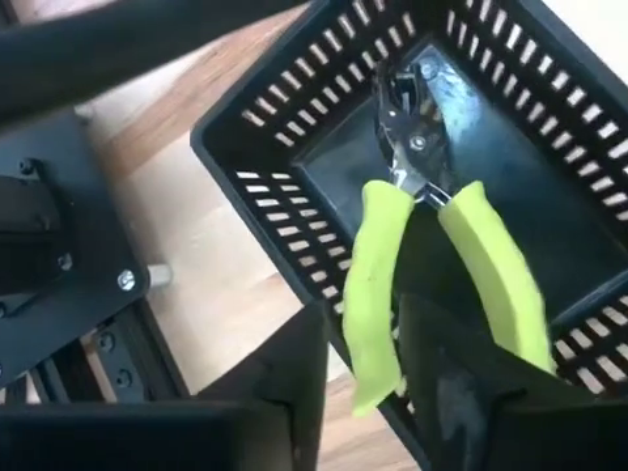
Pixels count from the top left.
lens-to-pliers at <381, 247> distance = 13.4 cm
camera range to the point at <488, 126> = 17.3 cm
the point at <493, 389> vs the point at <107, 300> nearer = The point at <493, 389>
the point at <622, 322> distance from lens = 14.6 cm
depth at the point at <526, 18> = 12.4 cm
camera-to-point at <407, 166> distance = 14.7 cm
